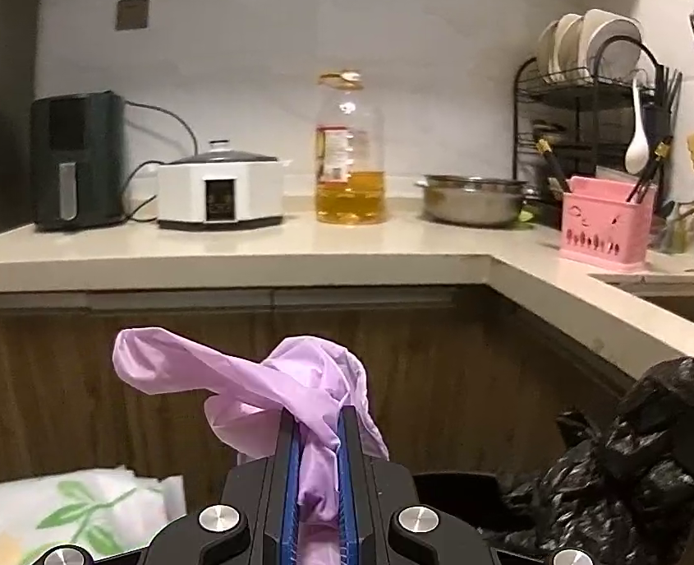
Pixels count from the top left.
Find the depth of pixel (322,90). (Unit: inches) 41.9in
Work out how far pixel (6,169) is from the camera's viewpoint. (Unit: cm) 96.6cm
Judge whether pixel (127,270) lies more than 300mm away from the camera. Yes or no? Yes
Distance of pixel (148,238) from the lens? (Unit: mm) 858mm
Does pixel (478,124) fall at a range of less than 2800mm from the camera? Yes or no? Yes
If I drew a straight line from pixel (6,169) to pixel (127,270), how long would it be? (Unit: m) 0.604m
